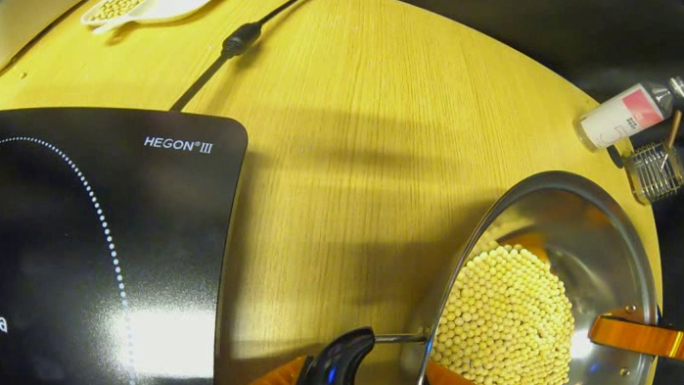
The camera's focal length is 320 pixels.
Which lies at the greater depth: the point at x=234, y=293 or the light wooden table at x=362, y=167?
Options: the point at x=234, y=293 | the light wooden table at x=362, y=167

the light wooden table at x=362, y=167

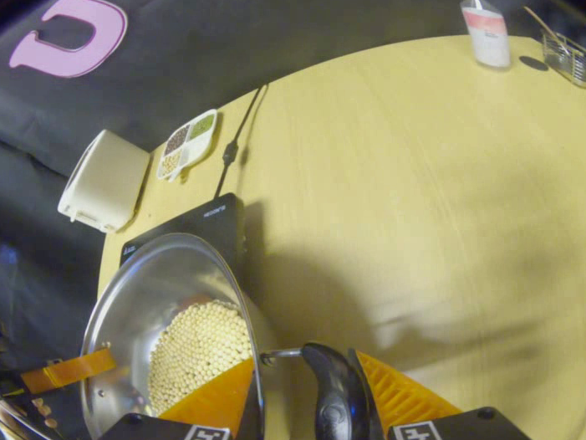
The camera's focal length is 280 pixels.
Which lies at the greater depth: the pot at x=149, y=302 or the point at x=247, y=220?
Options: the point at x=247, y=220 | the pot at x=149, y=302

the point at x=247, y=220

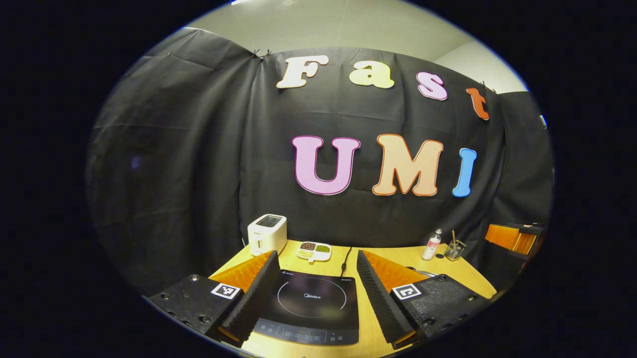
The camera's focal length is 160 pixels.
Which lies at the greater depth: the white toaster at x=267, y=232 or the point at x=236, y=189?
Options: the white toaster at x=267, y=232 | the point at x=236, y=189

the point at x=236, y=189

